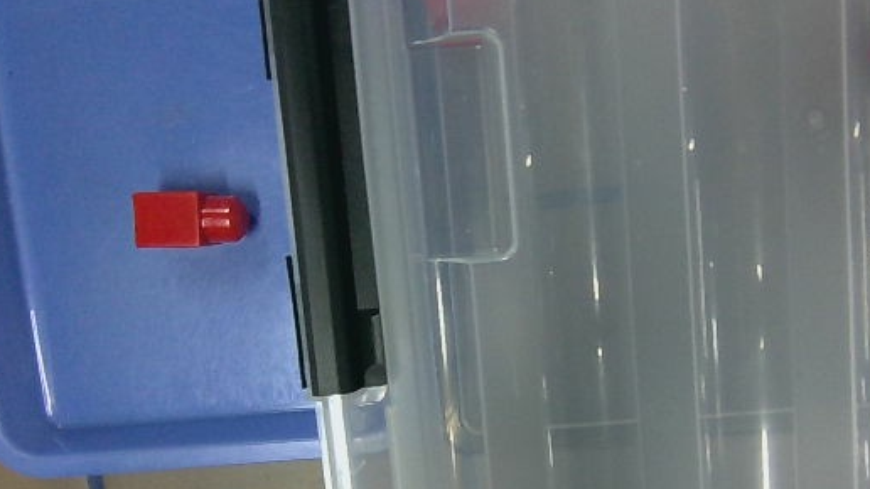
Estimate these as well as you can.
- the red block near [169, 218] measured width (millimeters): 30
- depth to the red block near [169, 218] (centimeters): 44.0
